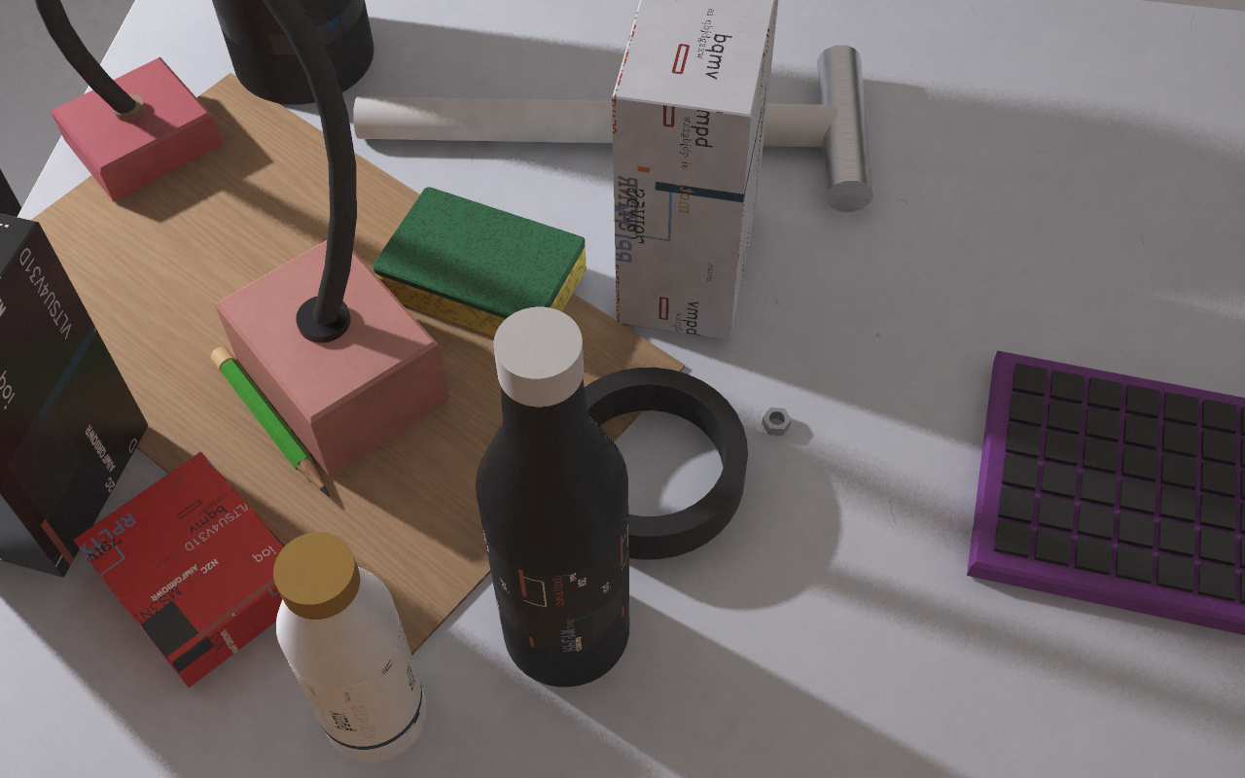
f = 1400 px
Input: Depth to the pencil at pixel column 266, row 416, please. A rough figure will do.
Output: 0.72 m
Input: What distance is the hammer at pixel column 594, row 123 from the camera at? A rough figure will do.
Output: 0.82 m
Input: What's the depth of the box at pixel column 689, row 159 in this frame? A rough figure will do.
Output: 0.64 m
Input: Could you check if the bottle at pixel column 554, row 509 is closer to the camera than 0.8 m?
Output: yep
